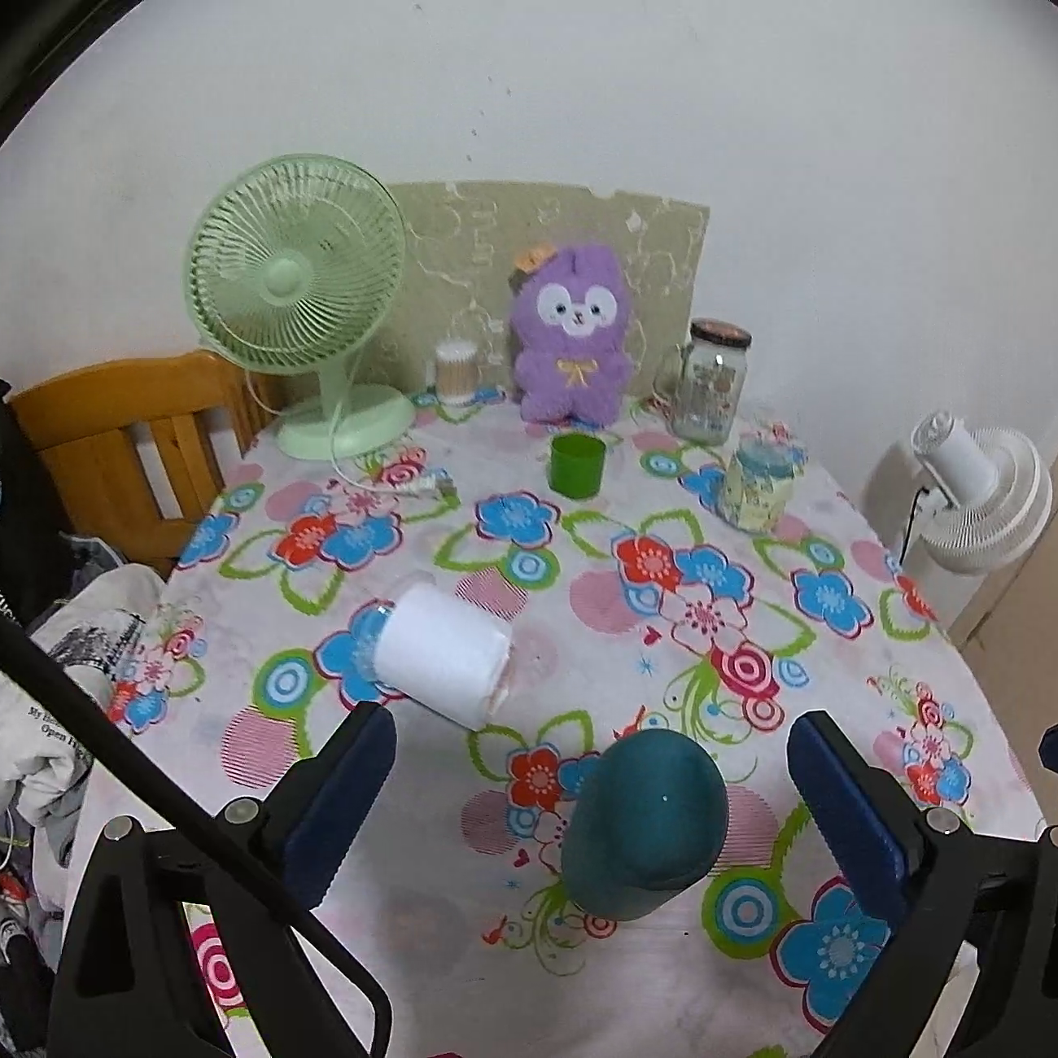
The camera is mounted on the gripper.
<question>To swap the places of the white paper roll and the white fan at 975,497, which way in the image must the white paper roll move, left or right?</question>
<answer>right</answer>
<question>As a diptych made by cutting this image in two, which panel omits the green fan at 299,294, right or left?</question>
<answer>right</answer>
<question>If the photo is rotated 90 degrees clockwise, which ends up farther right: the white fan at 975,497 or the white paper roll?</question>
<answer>the white fan</answer>
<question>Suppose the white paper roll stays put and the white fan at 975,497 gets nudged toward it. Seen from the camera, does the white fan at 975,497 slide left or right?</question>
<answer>left</answer>
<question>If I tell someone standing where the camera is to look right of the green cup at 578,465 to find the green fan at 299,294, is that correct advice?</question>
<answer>no</answer>
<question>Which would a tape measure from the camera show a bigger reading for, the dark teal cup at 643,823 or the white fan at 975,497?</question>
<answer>the white fan</answer>
